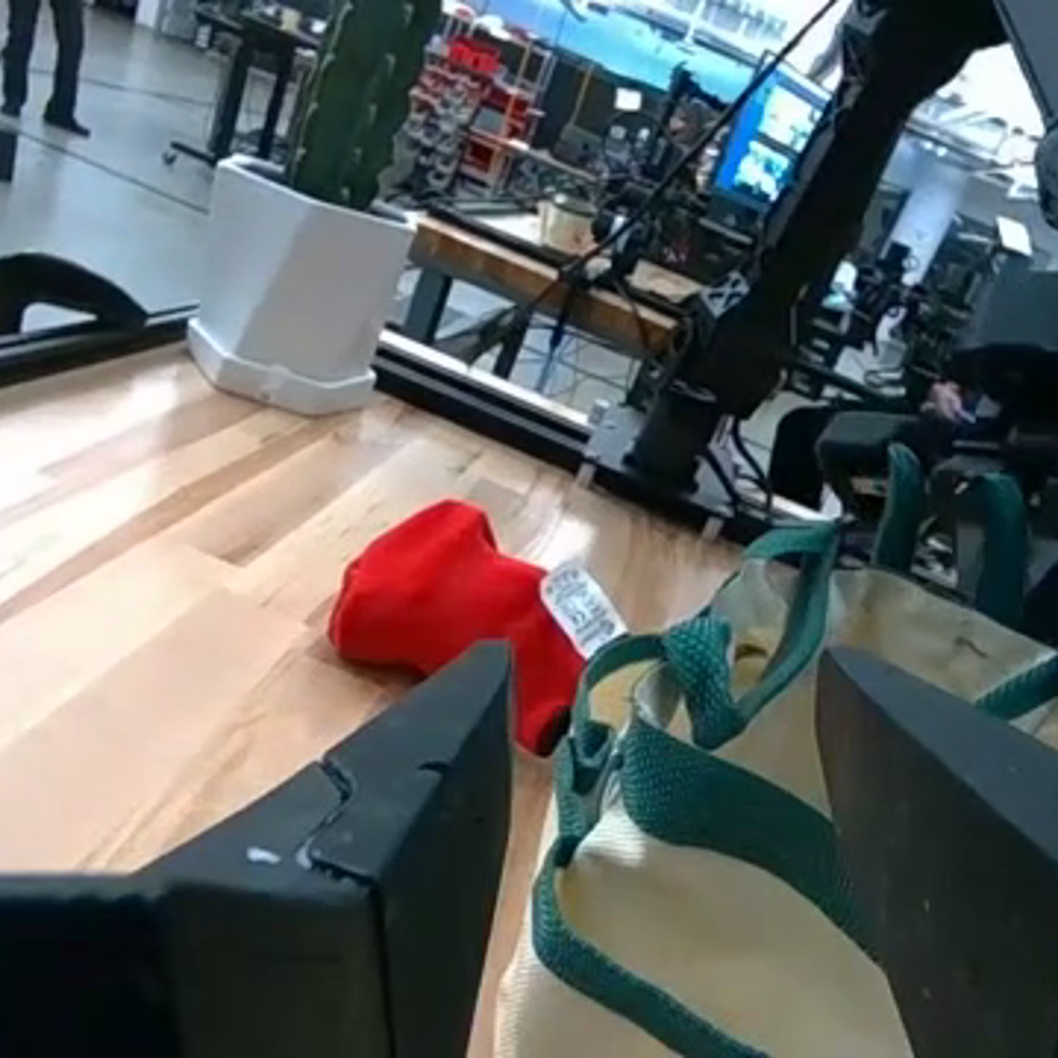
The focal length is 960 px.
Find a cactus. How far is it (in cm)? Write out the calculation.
Pixel: (351, 60)
Opposite edges: (309, 76), (406, 109)
Size in pixels = √((406 - 309)² + (109 - 76)²) = 102 px
Actual size ≈ 6.3 cm
Depth = focal length × actual size / size in pixels = 960 × 6.3 / 102 = 59.3 cm
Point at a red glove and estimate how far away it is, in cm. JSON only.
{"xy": [436, 592], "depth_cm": 40.5}
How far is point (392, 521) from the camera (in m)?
0.562
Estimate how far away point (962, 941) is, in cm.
7.3
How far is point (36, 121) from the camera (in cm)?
442.5
